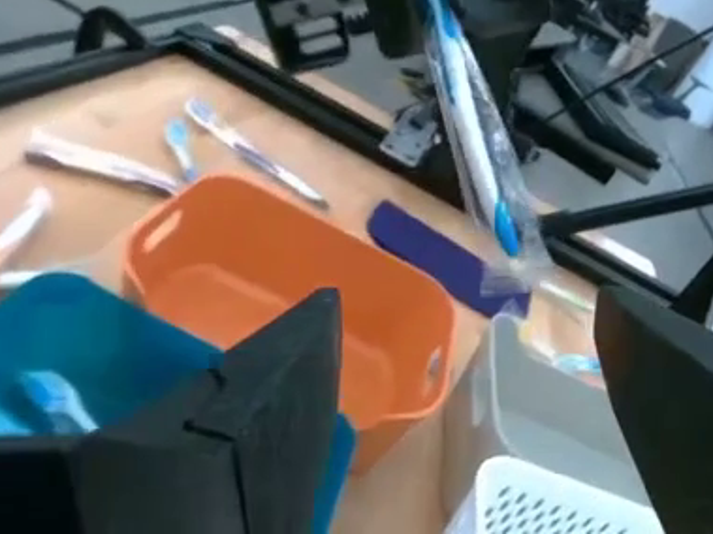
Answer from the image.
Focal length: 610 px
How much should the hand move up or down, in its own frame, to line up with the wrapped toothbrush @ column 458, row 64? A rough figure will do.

Up: 30 mm.

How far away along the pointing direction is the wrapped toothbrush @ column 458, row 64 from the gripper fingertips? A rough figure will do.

Around 101 mm.

